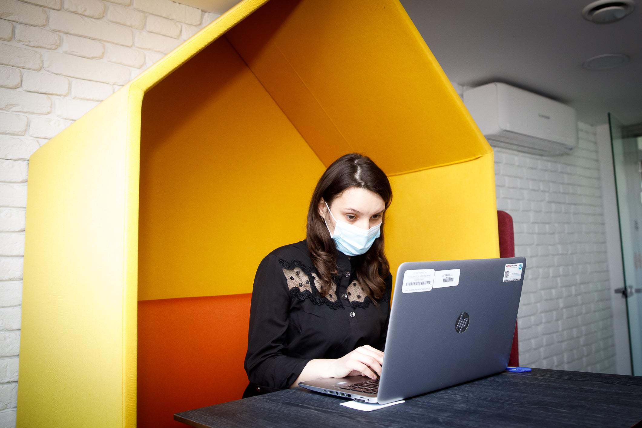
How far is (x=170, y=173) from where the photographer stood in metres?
1.69

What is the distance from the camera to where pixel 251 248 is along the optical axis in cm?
189

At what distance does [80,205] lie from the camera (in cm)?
112

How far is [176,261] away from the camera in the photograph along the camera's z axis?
5.51ft

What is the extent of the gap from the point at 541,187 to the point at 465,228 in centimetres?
194

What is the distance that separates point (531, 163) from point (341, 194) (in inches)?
88.5

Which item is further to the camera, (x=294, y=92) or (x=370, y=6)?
(x=294, y=92)

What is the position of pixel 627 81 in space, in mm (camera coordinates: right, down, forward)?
(1945, -839, 2912)

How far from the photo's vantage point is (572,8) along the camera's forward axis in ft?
6.65

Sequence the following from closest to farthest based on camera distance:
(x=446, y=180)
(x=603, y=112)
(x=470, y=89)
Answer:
(x=446, y=180)
(x=470, y=89)
(x=603, y=112)

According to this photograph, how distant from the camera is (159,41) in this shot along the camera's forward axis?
173 cm

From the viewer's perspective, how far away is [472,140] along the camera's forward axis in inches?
62.8

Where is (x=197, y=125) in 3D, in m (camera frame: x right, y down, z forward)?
(-0.47, -0.34, 1.77)

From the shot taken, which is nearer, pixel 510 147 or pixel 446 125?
pixel 446 125

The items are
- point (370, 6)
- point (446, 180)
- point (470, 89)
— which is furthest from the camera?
point (470, 89)

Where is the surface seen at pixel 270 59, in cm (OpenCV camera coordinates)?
(-20, -61, 181)

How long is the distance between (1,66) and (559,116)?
10.0ft

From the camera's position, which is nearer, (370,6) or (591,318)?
(370,6)

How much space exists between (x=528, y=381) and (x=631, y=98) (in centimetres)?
301

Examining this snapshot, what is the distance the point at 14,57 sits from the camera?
57.1 inches

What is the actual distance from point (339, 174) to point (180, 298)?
0.70 meters

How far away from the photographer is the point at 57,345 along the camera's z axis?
1193 mm

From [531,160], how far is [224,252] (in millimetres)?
2394
